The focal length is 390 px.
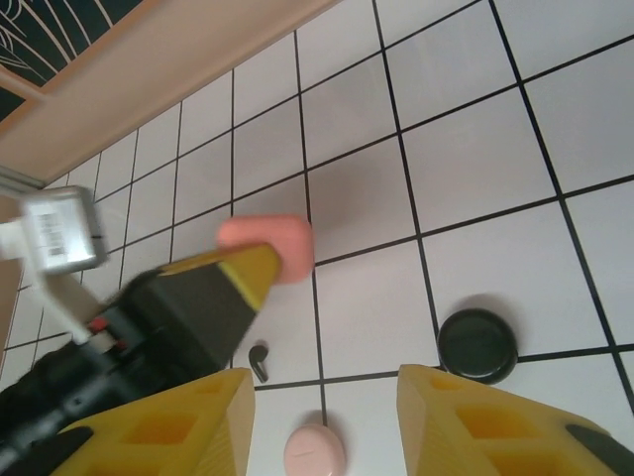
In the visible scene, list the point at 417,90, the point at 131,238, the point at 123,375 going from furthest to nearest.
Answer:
the point at 131,238 > the point at 417,90 > the point at 123,375

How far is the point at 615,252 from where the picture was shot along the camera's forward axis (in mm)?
238

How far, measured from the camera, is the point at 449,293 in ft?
0.933

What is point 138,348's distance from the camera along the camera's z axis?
0.633 ft

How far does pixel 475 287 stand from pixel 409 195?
0.303 ft

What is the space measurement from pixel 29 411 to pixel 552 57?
40.0cm

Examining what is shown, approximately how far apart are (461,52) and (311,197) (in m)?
0.183

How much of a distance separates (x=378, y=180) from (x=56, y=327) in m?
0.524

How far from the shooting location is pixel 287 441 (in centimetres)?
30.8

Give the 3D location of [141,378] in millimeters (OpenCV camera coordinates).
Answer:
(-87, 67, 193)

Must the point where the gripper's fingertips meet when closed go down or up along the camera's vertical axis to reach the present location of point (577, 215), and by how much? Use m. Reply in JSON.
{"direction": "up", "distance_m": 0.052}

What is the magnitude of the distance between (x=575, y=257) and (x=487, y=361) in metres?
0.087

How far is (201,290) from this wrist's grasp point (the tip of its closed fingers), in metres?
0.122

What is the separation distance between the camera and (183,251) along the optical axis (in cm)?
46.2

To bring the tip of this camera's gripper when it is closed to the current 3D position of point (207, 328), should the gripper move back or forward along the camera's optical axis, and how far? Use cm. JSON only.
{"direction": "forward", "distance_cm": 10.9}

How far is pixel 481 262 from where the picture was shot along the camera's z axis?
279 mm

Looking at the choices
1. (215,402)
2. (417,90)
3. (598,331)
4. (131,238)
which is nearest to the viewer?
(215,402)

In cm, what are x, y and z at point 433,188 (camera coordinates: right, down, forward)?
(9.4, -4.3, 31.4)

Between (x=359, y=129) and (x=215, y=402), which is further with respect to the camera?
(x=359, y=129)

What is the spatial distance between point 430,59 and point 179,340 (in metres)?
0.315

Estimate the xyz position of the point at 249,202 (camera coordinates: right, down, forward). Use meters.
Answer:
(-0.073, -0.043, 0.426)

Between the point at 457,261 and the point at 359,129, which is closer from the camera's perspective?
the point at 457,261

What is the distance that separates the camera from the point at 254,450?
334mm

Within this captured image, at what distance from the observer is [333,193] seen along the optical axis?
1.205 feet

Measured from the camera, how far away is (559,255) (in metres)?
0.254

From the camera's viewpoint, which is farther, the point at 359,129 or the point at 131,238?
the point at 131,238

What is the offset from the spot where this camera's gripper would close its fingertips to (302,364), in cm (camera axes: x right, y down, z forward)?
(-1.4, 6.9, 24.0)
